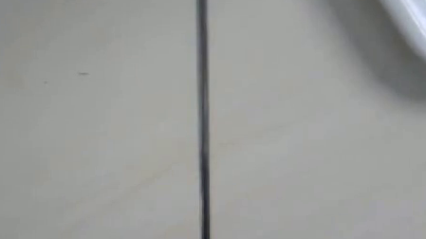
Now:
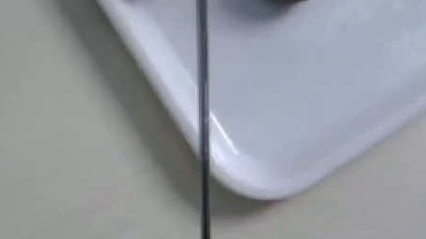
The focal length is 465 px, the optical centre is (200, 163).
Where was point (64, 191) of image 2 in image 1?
[254, 75]
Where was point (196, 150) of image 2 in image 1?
[400, 27]
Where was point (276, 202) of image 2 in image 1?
out of view
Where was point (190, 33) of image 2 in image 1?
out of view
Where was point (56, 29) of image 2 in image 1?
out of view
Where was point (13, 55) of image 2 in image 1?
out of view
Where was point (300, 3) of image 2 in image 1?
out of view
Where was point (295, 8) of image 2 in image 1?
out of view
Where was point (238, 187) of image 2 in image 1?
out of view
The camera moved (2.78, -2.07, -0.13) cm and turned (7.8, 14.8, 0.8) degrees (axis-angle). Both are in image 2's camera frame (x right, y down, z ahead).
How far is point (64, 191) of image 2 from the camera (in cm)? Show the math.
In image 1: (254, 75)
Lens distortion: small
Without the rotation = (254, 75) rotated by (-7.8, -14.8, -0.8) degrees = (132, 140)
Disparity in x = 132 − 64 = 68 px
Pixels from centre = 132 − 200 = -68 px
Depth = (focal length × move right − pixels from centre × move ahead) / disparity = (465 × 2.78 − (-68) × (-0.13)) / 68 = (1292.7 − 8.84) / 68 = 1283.86 / 68 = 18.9 cm
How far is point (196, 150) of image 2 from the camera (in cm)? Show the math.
In image 1: (400, 27)
Lens distortion: small
Without the rotation = (400, 27) rotated by (-7.8, -14.8, -0.8) degrees = (264, 99)
Disparity in x = 264 − 196 = 68 px
Pixels from centre = 264 − 200 = 64 px
Depth = (focal length × move right − pixels from centre × move ahead) / disparity = (465 × 2.78 − 64 × (-0.13)) / 68 = (1292.7 − (-8.32)) / 68 = 1301.02 / 68 = 19.1 cm
